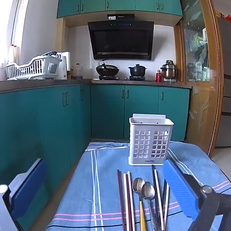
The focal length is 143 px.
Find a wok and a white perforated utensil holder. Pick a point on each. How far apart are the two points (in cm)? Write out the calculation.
Wok: at (107, 69), depth: about 180.6 cm
White perforated utensil holder: at (150, 144), depth: about 45.4 cm
Difference in the image plane: about 73.3 cm
Depth difference = 180.6 - 45.4 = 135.2 cm
Distance = sqrt(difference in the image plane^2 + depth difference^2) = sqrt(73.3^2 + 135.2^2) = 153.8 cm
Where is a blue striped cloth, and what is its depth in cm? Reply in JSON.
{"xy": [80, 200], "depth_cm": 32.0}
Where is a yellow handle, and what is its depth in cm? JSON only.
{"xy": [142, 217], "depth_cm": 25.4}
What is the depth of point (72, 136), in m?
1.219
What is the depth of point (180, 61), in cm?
185.5
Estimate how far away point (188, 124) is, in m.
1.663
